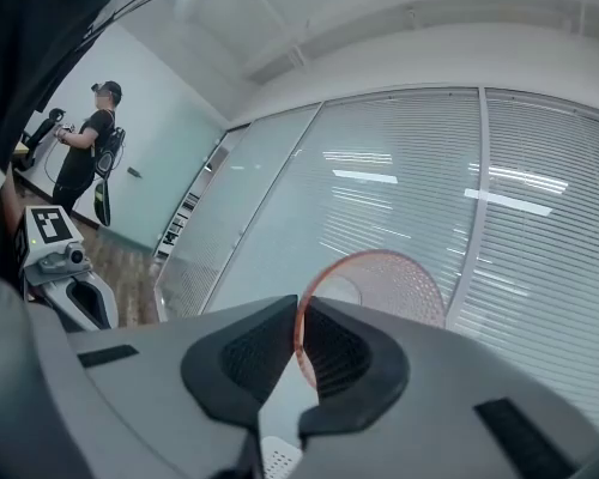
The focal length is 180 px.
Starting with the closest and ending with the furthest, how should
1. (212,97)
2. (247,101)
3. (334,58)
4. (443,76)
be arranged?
(443,76), (334,58), (212,97), (247,101)

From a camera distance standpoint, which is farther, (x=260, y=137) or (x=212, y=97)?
(x=212, y=97)

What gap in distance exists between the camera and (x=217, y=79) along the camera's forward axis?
221.1 cm

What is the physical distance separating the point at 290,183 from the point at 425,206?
76.5 cm

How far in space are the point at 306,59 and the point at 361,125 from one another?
2.057 meters

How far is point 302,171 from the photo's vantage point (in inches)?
41.73

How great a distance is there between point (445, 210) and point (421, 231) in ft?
0.407

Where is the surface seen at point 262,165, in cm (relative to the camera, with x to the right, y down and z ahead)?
(-29.8, -58.3, 134.9)

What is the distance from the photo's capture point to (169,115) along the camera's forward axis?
1.922 meters

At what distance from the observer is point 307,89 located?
4.855 ft

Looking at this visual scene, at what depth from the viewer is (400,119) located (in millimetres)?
769

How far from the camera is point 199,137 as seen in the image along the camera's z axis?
92.07 inches

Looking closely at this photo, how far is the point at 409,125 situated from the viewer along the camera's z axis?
73.0 cm

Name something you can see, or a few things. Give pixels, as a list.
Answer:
- translucent pink cup (385, 282)

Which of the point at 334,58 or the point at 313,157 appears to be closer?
the point at 313,157

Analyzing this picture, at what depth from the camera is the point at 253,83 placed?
2.630 meters

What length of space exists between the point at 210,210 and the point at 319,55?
256.0 cm

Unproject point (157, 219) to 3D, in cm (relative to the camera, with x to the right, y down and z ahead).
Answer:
(-214.6, -23.1, 233.5)
